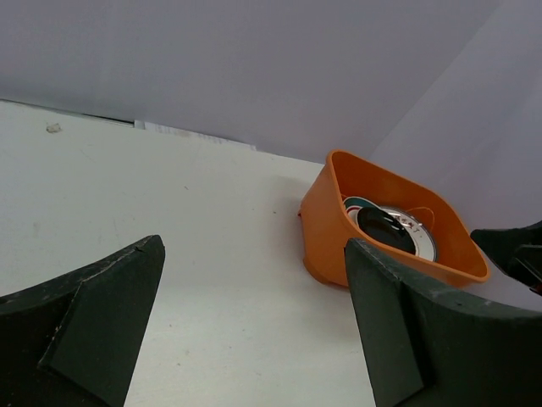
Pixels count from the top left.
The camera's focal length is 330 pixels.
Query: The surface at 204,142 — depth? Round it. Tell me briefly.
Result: I'd estimate 81 centimetres.
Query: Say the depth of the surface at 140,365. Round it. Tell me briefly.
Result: Roughly 42 centimetres from the viewpoint.
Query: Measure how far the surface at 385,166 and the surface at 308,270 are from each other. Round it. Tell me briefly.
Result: The distance is about 54 centimetres.
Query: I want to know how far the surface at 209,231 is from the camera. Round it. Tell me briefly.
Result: Somewhere near 63 centimetres.
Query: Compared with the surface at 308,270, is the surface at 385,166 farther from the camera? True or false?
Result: true
